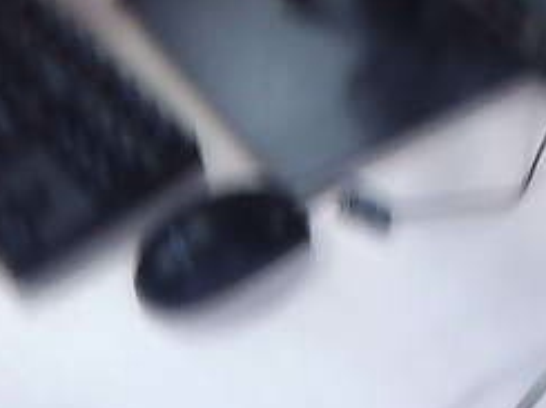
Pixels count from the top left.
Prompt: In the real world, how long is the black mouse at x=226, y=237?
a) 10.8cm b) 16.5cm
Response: a) 10.8cm

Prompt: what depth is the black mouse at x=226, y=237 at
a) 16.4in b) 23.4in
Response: b) 23.4in

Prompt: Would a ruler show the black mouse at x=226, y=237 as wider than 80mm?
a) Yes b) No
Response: b) No

